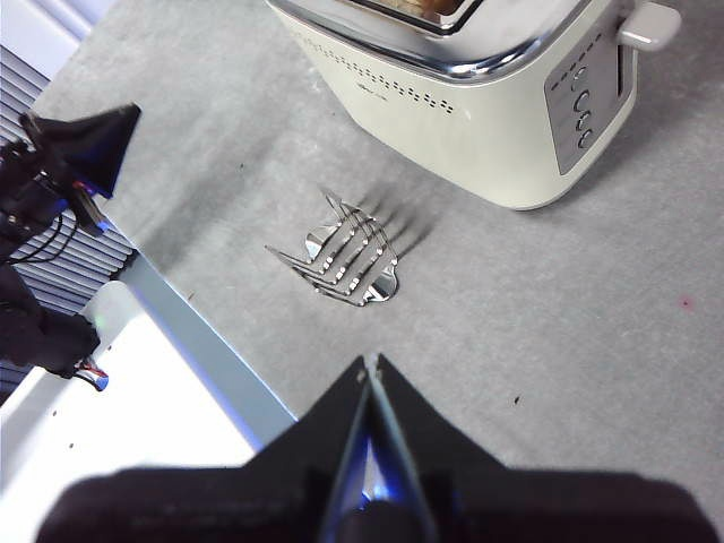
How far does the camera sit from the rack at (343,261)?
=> 483 mm
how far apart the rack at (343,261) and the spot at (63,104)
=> 607 mm
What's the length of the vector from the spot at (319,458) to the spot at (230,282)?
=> 472 mm
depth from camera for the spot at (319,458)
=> 81 mm
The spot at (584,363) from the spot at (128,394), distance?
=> 445 mm
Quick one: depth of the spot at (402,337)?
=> 432 mm
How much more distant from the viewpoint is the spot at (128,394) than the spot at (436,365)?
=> 126 mm
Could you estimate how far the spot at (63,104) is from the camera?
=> 800 mm
